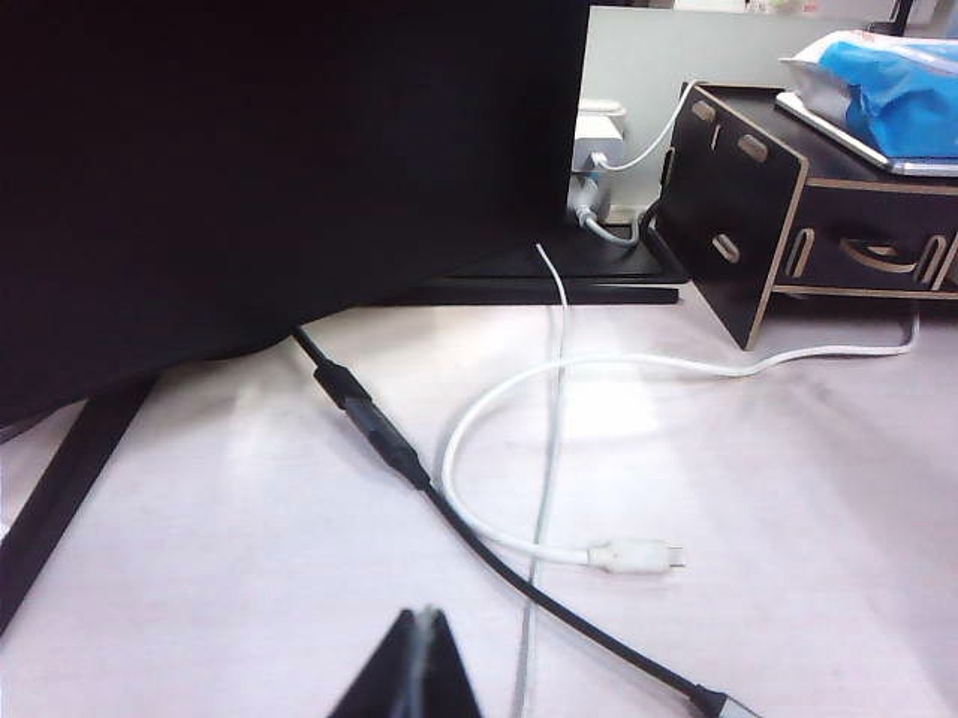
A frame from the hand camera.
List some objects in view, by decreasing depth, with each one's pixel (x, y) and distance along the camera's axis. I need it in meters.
1. black cable: [642, 226]; 0.565 m
2. white power adapter: [595, 133]; 0.502 m
3. black wooden drawer organizer: [756, 204]; 0.406 m
4. blue wipes package: [904, 99]; 0.363 m
5. black cable: [339, 383]; 0.338 m
6. white USB cable: [615, 555]; 0.272 m
7. black monitor: [180, 181]; 0.260 m

